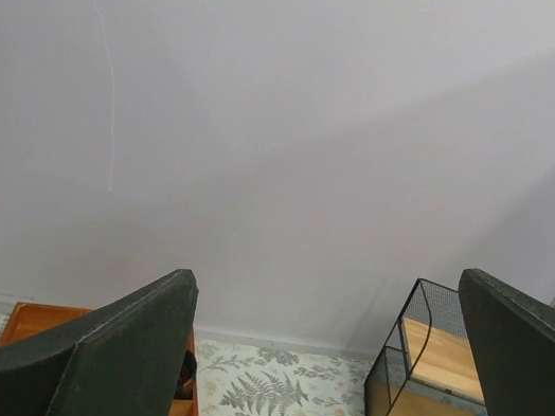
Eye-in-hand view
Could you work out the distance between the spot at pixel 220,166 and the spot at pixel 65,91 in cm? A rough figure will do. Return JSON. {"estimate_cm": 23}
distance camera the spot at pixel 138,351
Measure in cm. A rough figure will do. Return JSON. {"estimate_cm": 11}
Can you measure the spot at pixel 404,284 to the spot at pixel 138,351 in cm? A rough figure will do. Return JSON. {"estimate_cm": 84}
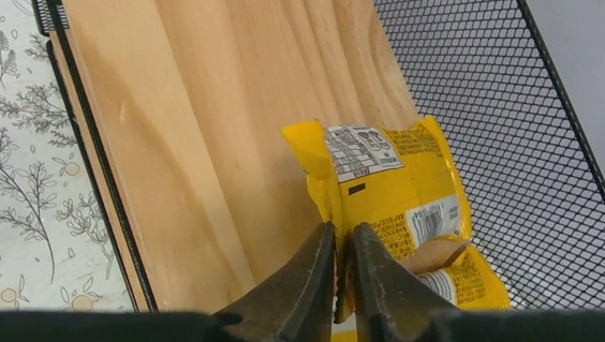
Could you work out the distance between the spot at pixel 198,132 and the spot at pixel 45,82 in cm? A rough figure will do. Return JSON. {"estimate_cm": 21}
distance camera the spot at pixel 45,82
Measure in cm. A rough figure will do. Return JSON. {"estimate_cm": 35}
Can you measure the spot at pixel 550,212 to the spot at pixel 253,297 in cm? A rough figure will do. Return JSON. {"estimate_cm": 15}
